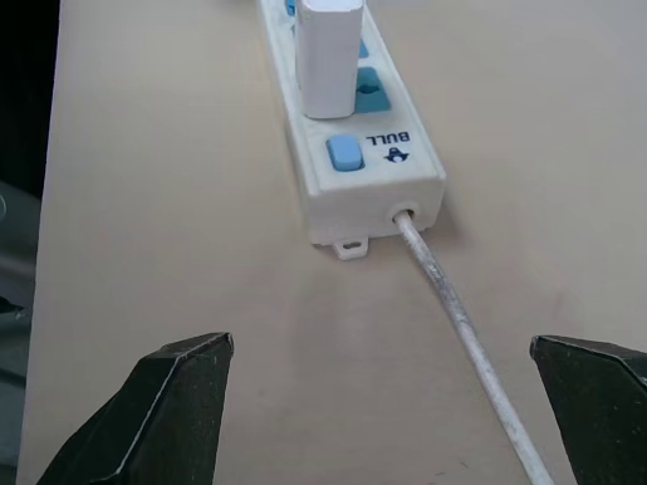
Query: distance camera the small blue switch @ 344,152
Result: Approx. 19.5 centimetres.
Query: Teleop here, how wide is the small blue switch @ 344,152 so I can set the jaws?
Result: Approx. 1.3 centimetres.
